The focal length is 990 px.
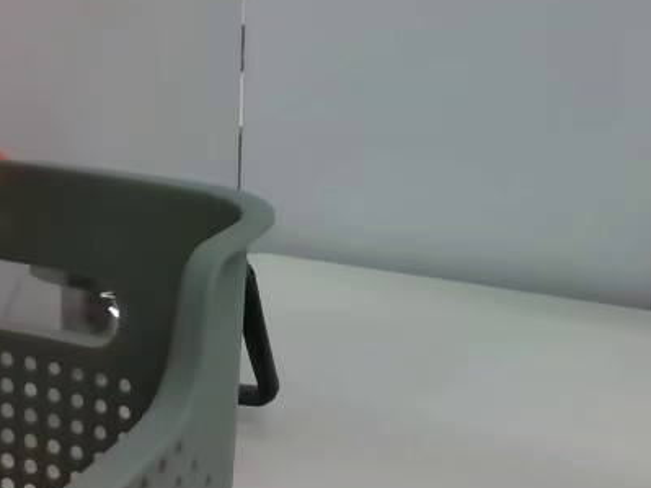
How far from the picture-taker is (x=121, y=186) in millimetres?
336

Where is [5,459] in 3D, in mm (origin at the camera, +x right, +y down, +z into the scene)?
(-121, 81, 385)

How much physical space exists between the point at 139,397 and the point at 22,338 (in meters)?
0.051

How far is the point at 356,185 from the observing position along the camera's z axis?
2.955 feet

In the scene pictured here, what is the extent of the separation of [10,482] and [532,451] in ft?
0.990

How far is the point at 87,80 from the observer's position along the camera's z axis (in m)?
0.969

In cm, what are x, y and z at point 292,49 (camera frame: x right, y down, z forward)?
(-2.9, -17.5, 89.1)

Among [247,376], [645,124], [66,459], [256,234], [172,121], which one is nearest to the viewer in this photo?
[256,234]

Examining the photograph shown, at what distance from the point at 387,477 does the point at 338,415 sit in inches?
3.04

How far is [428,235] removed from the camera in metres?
0.888

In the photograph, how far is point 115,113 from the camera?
0.967 m

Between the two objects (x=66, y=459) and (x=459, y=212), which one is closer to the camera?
(x=66, y=459)

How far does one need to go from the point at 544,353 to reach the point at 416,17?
12.29 inches

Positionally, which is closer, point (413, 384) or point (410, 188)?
point (413, 384)

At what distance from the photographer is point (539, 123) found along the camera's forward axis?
0.829m

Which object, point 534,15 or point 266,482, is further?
point 534,15

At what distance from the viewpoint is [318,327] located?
2.444 feet

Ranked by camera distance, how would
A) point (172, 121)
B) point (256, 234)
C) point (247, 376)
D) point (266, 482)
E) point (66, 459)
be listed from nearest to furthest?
point (256, 234) → point (66, 459) → point (266, 482) → point (247, 376) → point (172, 121)

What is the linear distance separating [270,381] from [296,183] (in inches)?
14.80

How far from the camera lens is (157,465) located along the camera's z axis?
251 mm

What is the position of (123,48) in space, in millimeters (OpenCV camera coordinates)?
(-192, -186, 946)

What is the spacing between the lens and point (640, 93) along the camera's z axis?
2.607ft

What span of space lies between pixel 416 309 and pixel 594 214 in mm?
175
